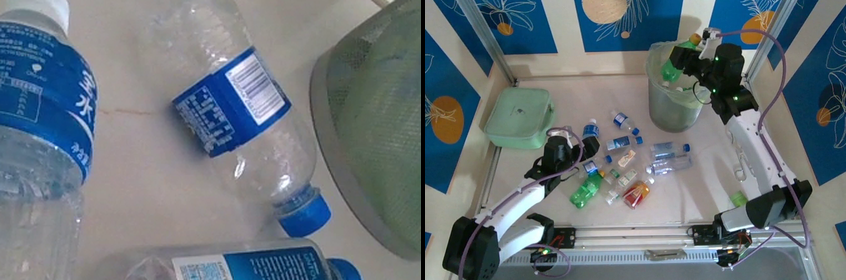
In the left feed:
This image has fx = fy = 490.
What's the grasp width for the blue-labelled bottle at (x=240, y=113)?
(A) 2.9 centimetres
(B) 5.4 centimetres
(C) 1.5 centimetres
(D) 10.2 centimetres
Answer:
(B)
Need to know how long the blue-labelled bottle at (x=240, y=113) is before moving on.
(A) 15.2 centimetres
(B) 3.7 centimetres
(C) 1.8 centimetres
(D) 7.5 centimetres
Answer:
(A)
